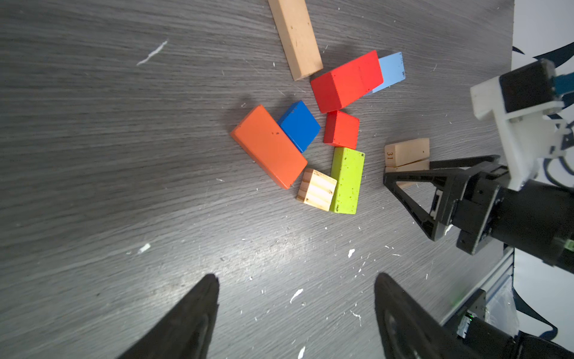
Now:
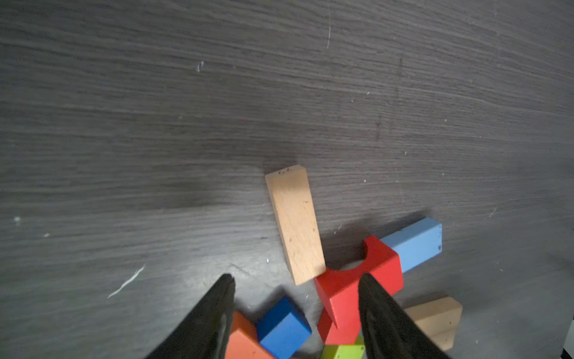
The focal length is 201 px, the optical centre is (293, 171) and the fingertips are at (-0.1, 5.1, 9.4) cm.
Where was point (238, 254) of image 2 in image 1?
[248, 50]
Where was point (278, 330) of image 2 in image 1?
[292, 116]
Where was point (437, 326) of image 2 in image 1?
[414, 156]
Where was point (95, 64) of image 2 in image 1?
out of view
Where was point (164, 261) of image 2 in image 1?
[185, 39]
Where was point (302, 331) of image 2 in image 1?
[312, 122]
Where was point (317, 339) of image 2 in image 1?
[325, 156]
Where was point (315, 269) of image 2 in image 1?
[314, 63]
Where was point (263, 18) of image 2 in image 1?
out of view
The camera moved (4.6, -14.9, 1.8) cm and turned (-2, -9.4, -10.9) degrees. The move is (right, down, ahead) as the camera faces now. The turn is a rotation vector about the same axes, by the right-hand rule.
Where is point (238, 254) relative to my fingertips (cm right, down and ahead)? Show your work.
Match in image 1: (248, 50)
Lens distortion: small
With the camera's turn undone = (248, 50) rotated by (2, 9.4, 10.9) degrees = (305, 39)
Shift in y = 39 − 254 = -215 px
Pixels from centre = 39 − 171 = -132 px
Depth = (focal length × move down − pixels from centre × move ahead) / shift = (201 × (-14.9) − (-132) × 1.8) / (-215) = (-2994.9 − (-237.6)) / (-215) = -2757.3 / (-215) = 12.8 cm
Right of the camera ≈ -3.5 cm
Down from the camera ≈ 5.0 cm
Offset = (right, down, depth) − fingertips = (-3.5, 5.0, 12.8) − (-0.1, 5.1, 9.4) = (-3.4, -0.1, 3.4) cm
If I closed now, would that point be between the fingertips? no
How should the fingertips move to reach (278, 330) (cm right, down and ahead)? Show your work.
Match in image 1: (292, 116)
Lens distortion: small
With the camera's turn undone = (292, 116) rotated by (2, 9.4, 10.9) degrees = (337, 111)
Shift in y = 111 − 330 = -219 px
Pixels from centre = 111 − 171 = -60 px
Depth = (focal length × move down − pixels from centre × move ahead) / shift = (201 × (-14.9) − (-60) × 1.8) / (-219) = (-2994.9 − (-108)) / (-219) = -2886.9 / (-219) = 13.2 cm
Right of the camera ≈ -1.0 cm
Down from the camera ≈ 9.8 cm
Offset = (right, down, depth) − fingertips = (-1.0, 9.8, 13.2) − (-0.1, 5.1, 9.4) = (-0.9, 4.7, 3.8) cm
If I closed now, would that point be between the fingertips? no
